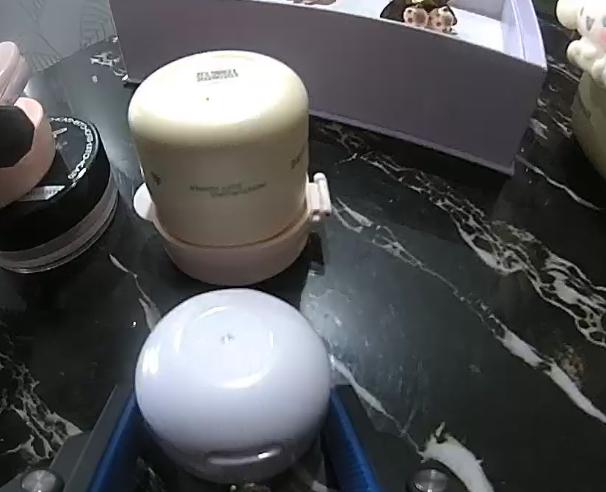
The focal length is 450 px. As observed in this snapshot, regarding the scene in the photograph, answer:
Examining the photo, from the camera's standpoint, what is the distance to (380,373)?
0.455 feet

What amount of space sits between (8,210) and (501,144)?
209mm

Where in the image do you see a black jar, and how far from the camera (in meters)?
(53,215), 0.144 meters

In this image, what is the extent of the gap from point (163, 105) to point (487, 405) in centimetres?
13.5

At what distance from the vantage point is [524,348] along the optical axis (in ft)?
0.477

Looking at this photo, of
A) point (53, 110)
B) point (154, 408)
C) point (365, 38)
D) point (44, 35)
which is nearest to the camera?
point (154, 408)

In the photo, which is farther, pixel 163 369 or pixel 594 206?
pixel 594 206

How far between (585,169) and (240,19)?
19.6 cm

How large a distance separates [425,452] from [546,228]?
11.6 centimetres

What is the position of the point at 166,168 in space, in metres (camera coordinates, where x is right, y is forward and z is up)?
(-0.037, 0.117, 0.021)

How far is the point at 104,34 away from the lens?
75.3cm

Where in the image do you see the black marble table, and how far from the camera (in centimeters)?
(530, 356), 14.4 centimeters

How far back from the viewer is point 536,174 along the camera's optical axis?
206 mm

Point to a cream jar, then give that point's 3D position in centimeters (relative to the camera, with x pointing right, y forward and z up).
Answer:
(221,150), at (-2.0, 11.1, 2.4)

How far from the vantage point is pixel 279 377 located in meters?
0.097

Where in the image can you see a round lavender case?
[232, 378]

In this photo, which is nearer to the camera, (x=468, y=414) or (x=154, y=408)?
(x=154, y=408)

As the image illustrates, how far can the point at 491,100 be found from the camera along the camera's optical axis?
0.180 metres

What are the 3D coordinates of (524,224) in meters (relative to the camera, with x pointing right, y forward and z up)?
(0.099, 0.183, 0.011)

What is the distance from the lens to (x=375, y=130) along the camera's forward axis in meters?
0.216

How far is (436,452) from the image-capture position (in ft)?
0.402
